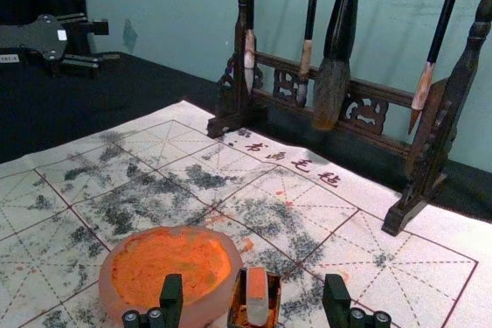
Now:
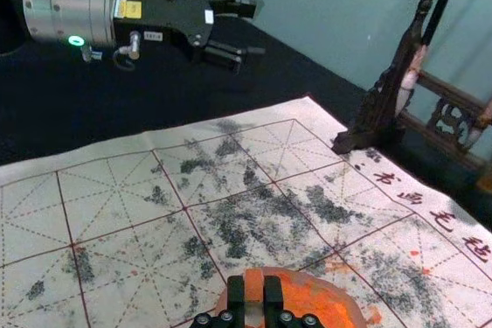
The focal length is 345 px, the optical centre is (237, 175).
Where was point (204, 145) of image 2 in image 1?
[87, 155]
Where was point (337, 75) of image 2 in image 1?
[211, 81]
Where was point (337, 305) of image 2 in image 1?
[212, 242]
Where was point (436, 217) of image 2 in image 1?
[296, 164]
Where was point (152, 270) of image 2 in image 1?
[39, 262]
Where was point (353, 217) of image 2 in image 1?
[228, 180]
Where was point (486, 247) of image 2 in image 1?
[336, 176]
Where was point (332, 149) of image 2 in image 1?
[207, 135]
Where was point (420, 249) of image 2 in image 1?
[284, 189]
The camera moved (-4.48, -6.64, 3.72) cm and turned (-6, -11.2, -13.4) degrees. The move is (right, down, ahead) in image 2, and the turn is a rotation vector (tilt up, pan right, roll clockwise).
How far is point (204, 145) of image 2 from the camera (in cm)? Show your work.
Same point in image 1: (87, 155)
Lens distortion: small
Corrected for the turn = (87, 155) rotated by (6, 11.2, 13.4) degrees = (172, 96)
Parallax in y = 96 - 145 = -49 px
Pixels from centre = 96 - 175 = -79 px
Depth = (focal length · move down - pixels from centre · move ahead) / parallax = (345 · (-6.64) - (-79) · 3.72) / (-49) = (-2290.8 - (-293.88)) / (-49) = -1996.92 / (-49) = 40.8 cm
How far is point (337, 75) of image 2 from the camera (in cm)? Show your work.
Same point in image 1: (211, 81)
Lens distortion: small
Corrected for the turn = (211, 81) rotated by (6, 11.2, 13.4) degrees = (306, 44)
Parallax in x = 306 - 337 = -31 px
Pixels from centre = 306 - 237 = 69 px
Depth = (focal length · move right - pixels from centre · move ahead) / parallax = (345 · (-4.48) - 69 · 3.72) / (-31) = (-1545.6 - 256.68) / (-31) = -1802.28 / (-31) = 58.1 cm
